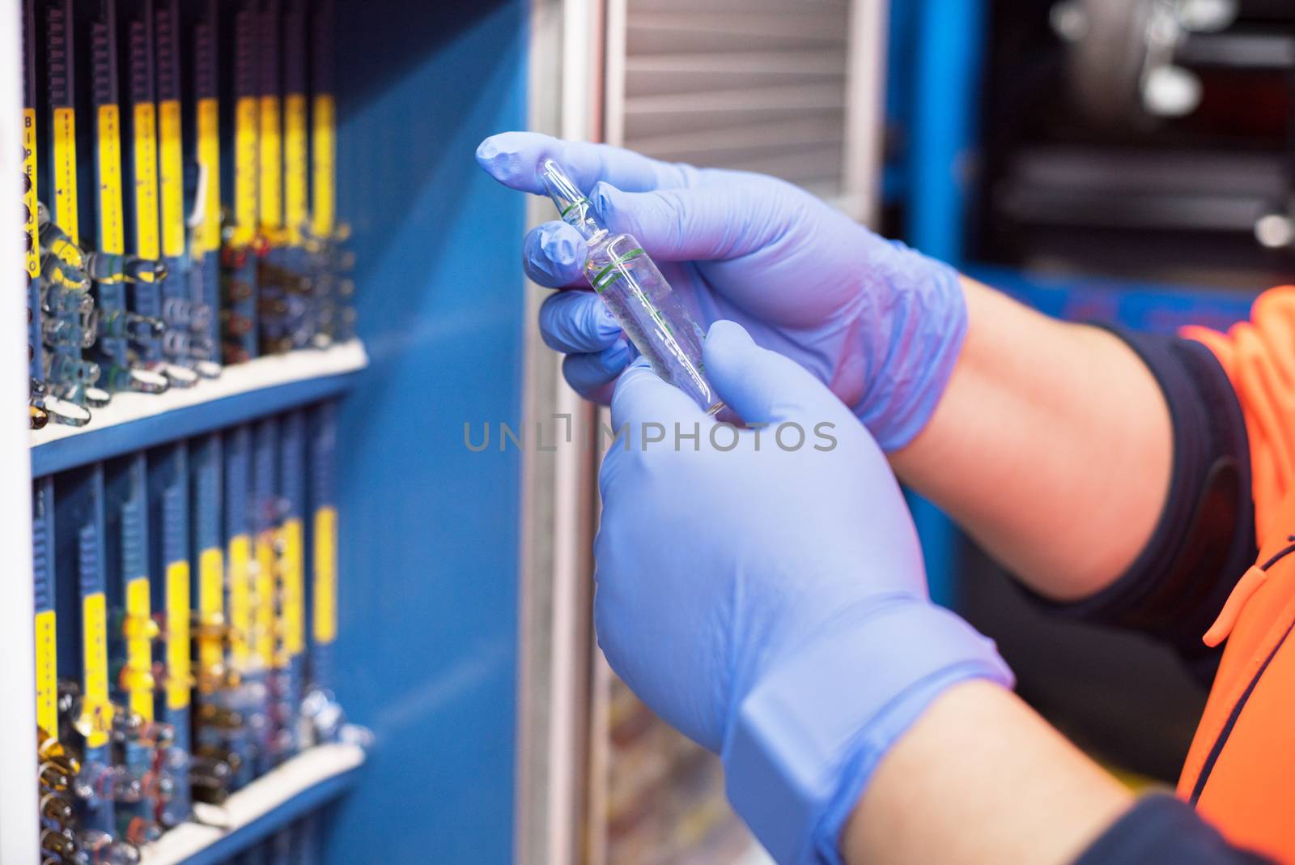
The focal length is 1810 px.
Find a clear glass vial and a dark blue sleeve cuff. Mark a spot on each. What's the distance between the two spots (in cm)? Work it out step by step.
Clear glass vial: at (634, 294), depth: about 62.2 cm
Dark blue sleeve cuff: at (1188, 513), depth: about 73.5 cm
Difference in the image plane: about 23.8 cm
Depth difference = 73.5 - 62.2 = 11.3 cm
Distance = sqrt(difference in the image plane^2 + depth difference^2) = sqrt(23.8^2 + 11.3^2) = 26.3 cm
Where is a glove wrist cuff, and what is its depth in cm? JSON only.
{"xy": [910, 346], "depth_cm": 73.2}
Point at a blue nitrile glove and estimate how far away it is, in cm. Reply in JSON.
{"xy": [745, 276], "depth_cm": 68.3}
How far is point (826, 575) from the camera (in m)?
0.55
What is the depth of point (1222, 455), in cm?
73.2
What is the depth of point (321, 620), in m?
0.81
